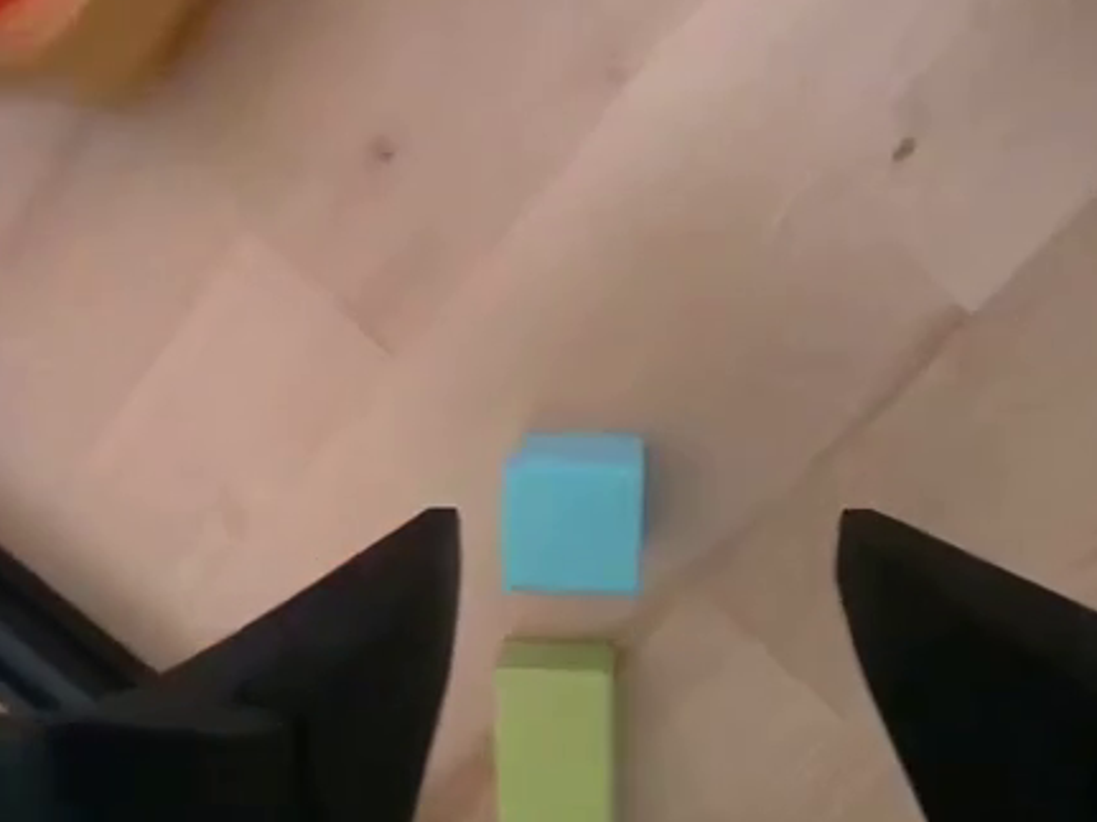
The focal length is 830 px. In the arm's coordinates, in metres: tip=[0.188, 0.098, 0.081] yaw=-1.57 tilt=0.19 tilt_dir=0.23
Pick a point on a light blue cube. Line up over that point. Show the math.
Light blue cube: at (576, 510)
Going straight down, the gripper lands at: (631, 449)
Error right in the picture ≈ -0.012 m
Error up in the picture ≈ -0.011 m
Picture right, in the arm's axes = (cos(yaw), sin(yaw)) = (cos(-1.57), sin(-1.57)) = (0.001, -1.000)
Picture up, in the arm's axes = (-sin(yaw), cos(yaw)) = (1.000, 0.001)
Move = error right × picture right + error up × picture up = -0.012 × (0.001, -1.000) + (-0.011) × (1.000, 0.001) = (-0.011, 0.012) m
Target = tip + move = (0.188, 0.098) + (-0.011, 0.012) = (0.177, 0.110) m
Distance to move = √((-0.011)² + 0.012²) = 0.016 m
Lined up before the move (within 0.02 m)? 0.016 < 0.02, so yes
